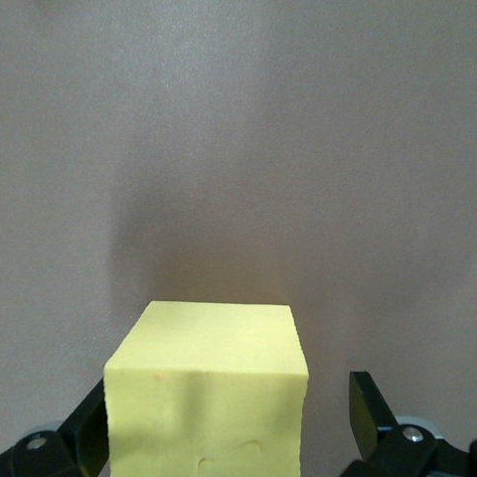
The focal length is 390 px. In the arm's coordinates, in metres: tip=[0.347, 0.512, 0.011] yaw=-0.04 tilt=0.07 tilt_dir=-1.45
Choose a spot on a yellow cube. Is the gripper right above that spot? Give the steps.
Yellow cube: pixel (206, 397)
Where the gripper would land: (237, 380)
Gap right in the picture ≈ -0.006 m
Gap up in the picture ≈ 0.024 m, after correcting for the viewing angle (in raw pixels, the point is below the landing spot)
Picture right, in the arm's axes = (cos(yaw), sin(yaw)) = (cos(-0.04), sin(-0.04)) = (0.999, -0.040)
Picture up, in the arm's axes = (-sin(yaw), cos(yaw)) = (0.040, 0.999)
Move = gap right × picture right + gap up × picture up = -0.006 × (0.999, -0.040) + 0.024 × (0.040, 0.999) = (-0.005, 0.024) m
Target = tip + move = (0.347, 0.512) + (-0.005, 0.024) = (0.342, 0.536) m
Length of the move = √((-0.005)² + 0.024²) = 0.025 m
Lined up (within 0.02 m)? 0.025 ≥ 0.02, so no
